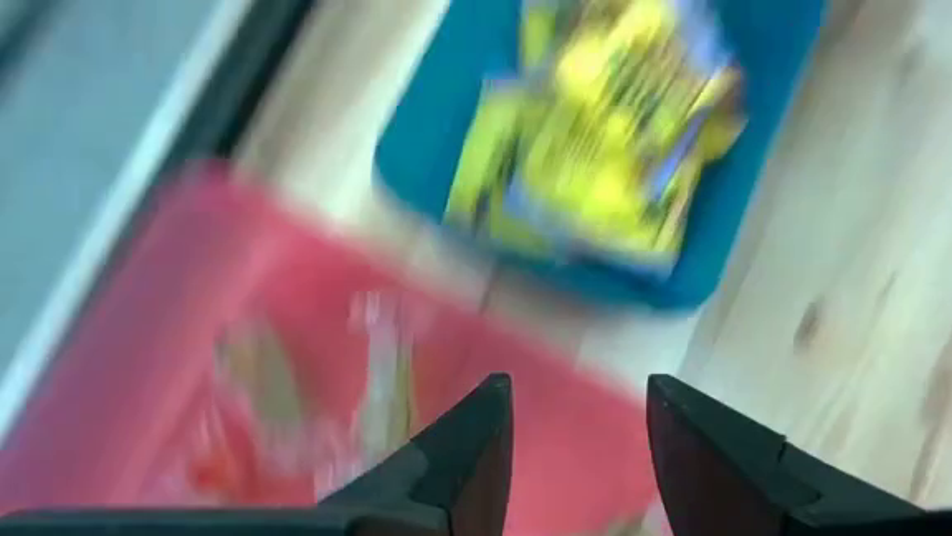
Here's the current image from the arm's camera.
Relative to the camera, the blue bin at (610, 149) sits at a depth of 22cm.
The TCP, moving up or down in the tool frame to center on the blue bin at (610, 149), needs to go 4cm up.
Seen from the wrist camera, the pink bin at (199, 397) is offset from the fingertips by 15cm left.
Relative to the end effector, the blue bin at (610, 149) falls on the right.
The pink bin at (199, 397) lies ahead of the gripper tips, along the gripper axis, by 10cm.
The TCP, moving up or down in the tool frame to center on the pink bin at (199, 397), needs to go 6cm down.
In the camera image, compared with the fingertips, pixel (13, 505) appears lower.
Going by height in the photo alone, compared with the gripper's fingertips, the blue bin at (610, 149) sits higher.
